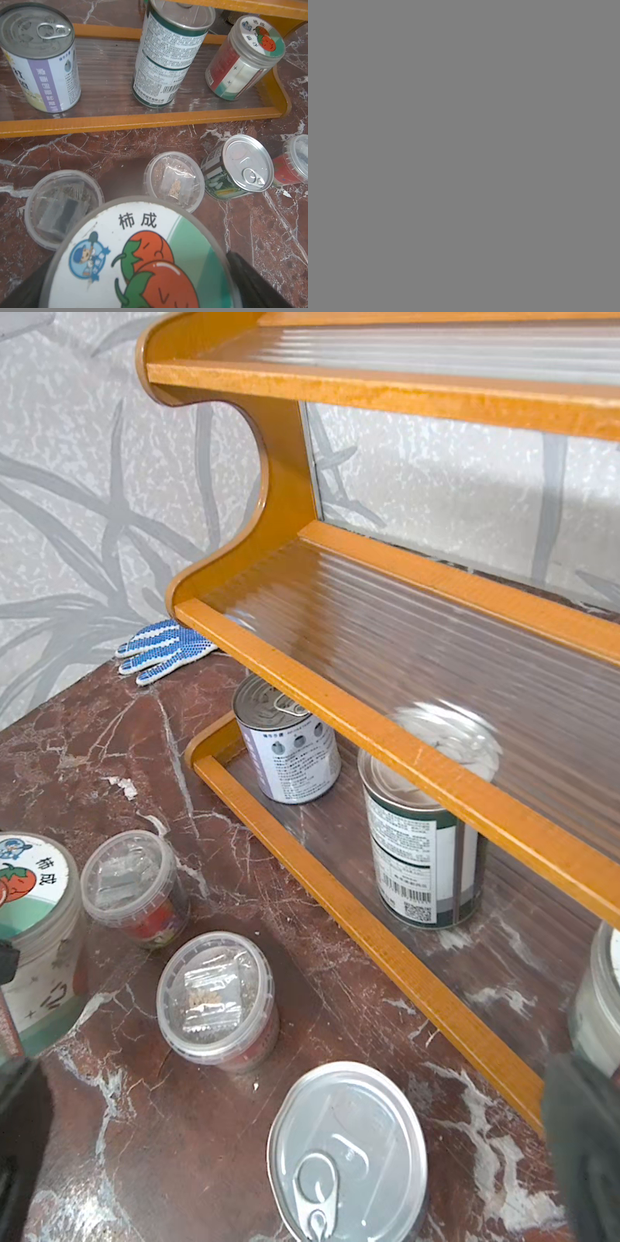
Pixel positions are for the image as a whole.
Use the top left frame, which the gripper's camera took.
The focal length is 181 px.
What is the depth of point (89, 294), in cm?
7.3
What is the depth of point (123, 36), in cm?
32.4
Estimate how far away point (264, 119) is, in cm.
36.2
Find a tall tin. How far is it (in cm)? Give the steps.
Pixel: (168, 55)
Edges: (138, 49), (193, 60)
Span in pixels = √((193 − 138)² + (60 − 49)²) = 56 px
True span ≈ 6.9 cm
Depth = focal length × true span / span in pixels = 181 × 6.9 / 56 = 22.3 cm
